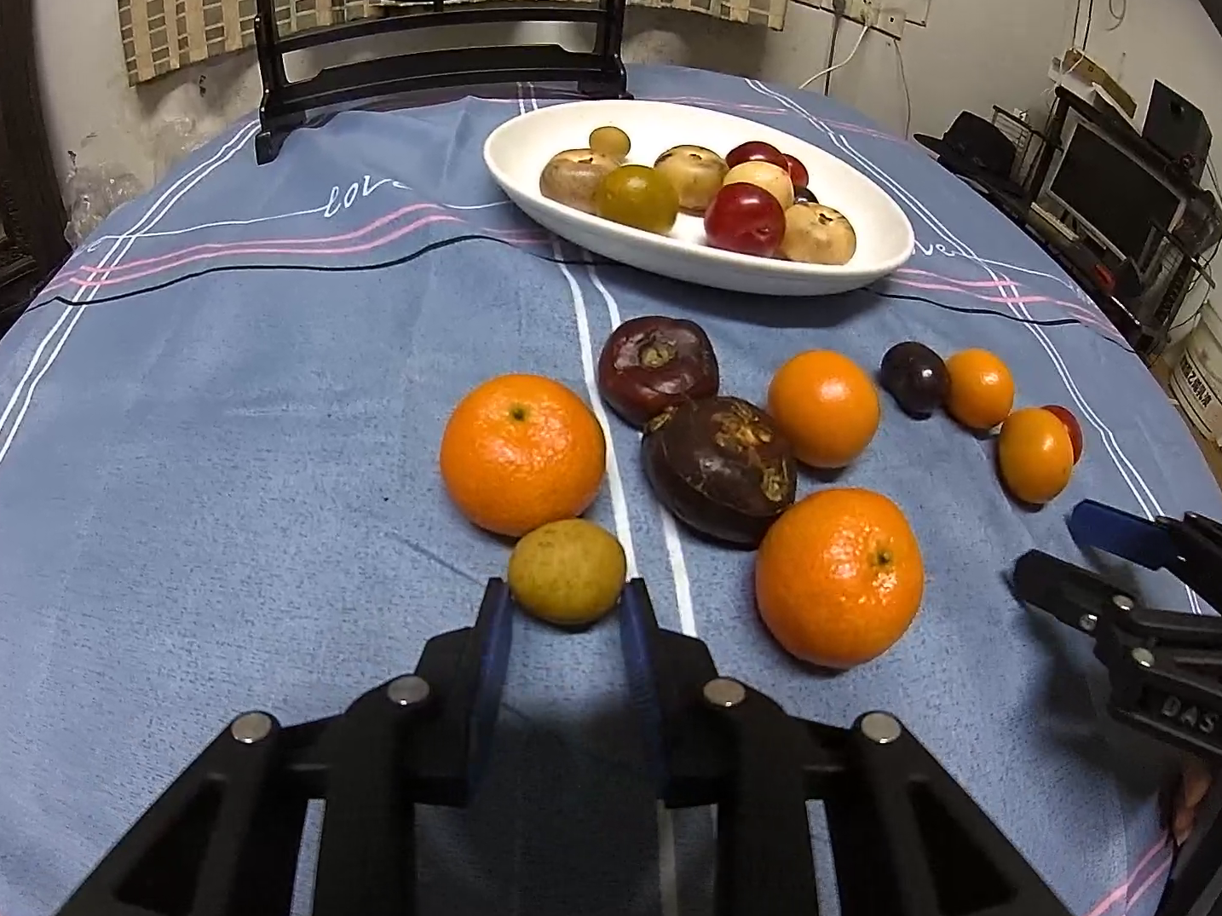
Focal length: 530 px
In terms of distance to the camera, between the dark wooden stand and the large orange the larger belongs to the dark wooden stand.
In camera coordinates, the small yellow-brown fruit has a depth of 0.12m.
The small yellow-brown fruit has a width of 0.03m.
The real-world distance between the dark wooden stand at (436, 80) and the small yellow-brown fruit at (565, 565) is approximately 0.51m.
